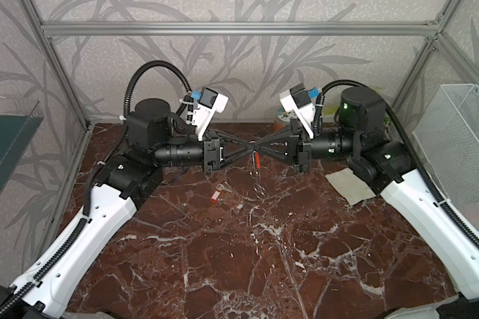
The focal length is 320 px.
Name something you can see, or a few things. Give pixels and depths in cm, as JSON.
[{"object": "key with red tag", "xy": [220, 188], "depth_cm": 105.0}]
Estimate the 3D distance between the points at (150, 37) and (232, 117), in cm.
43.5
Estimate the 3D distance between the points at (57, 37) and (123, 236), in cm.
65.1
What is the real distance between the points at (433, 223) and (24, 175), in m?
1.00
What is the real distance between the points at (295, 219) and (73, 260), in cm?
69.7
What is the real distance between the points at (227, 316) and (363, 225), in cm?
48.4
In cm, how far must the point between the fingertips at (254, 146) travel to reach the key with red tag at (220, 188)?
46.2
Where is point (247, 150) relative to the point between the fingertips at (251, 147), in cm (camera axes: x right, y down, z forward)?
-0.7, 0.7, -0.9
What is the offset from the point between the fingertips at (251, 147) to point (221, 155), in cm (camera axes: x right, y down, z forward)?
-5.8, 1.6, -2.4
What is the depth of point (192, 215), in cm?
98.2
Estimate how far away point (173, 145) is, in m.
0.56
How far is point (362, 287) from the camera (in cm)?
84.8
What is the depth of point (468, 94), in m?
0.84
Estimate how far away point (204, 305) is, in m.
0.82
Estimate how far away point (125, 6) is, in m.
0.94
